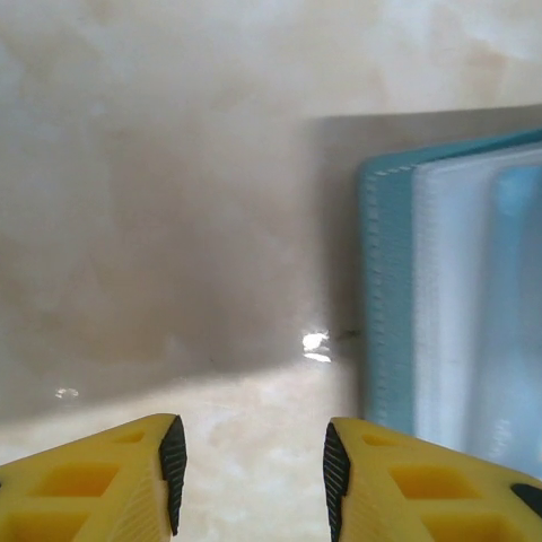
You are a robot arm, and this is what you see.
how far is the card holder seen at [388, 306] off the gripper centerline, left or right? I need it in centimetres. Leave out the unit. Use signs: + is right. +3.2
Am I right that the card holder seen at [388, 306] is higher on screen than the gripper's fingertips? yes
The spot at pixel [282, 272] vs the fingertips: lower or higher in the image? higher
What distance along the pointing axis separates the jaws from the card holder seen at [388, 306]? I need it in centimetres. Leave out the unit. 2.4
